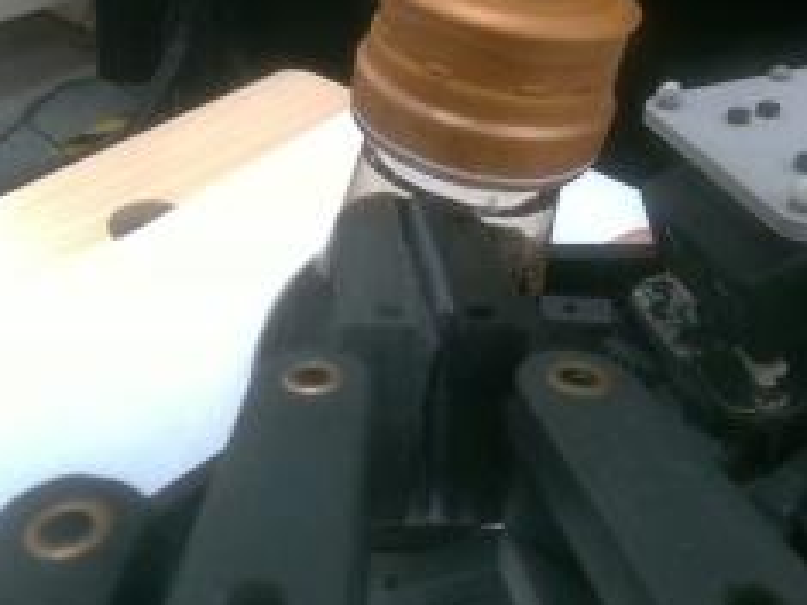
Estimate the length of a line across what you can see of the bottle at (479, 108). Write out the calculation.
True size: about 3.8 cm
Opposite edges: (354, 72), (598, 142)
Size in pixels = sqrt((598 - 354)^2 + (142 - 72)^2) = 254 px
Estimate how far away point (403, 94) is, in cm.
11.1
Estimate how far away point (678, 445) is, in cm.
6.2
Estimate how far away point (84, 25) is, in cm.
211.2
